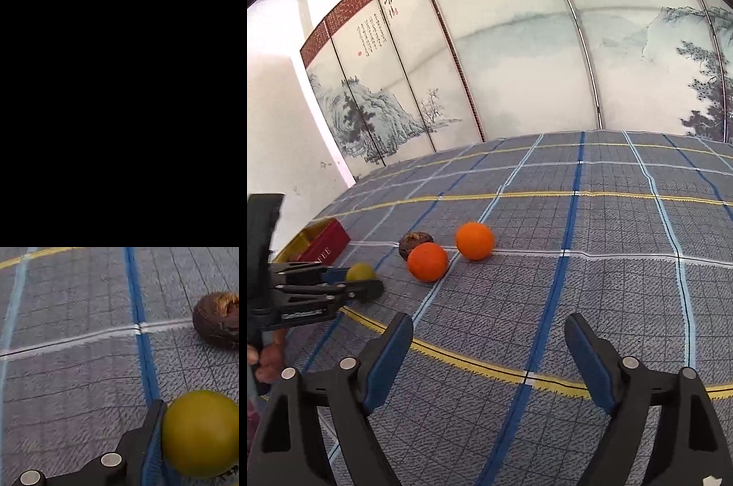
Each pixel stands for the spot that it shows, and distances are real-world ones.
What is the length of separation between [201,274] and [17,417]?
16.3 centimetres

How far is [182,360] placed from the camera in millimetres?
154

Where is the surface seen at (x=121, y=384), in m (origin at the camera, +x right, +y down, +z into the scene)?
(0.001, 0.010, 0.155)

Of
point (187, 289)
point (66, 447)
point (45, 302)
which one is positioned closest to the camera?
point (66, 447)

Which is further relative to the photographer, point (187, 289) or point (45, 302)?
point (45, 302)

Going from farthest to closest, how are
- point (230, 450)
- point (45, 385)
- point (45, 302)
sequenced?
point (45, 302) > point (45, 385) > point (230, 450)

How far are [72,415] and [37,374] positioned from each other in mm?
39

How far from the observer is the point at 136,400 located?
0.147m

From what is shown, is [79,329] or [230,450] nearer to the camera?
[230,450]

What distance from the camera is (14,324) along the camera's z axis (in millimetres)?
200

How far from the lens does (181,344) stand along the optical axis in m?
0.161

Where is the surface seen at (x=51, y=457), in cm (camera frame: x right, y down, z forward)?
(-3.9, 4.9, 14.0)

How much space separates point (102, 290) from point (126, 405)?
9.5cm

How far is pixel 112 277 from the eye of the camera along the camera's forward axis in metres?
0.207

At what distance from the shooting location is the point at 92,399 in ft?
0.503

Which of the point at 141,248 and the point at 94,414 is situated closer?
the point at 94,414

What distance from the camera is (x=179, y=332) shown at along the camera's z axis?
6.54 inches

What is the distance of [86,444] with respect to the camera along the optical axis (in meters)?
0.140

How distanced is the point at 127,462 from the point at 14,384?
112mm

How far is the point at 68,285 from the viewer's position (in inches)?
8.34

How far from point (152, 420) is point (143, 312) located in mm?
94

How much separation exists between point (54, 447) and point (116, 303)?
4.12 inches

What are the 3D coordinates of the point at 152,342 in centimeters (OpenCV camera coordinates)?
(2.0, -1.5, 16.6)
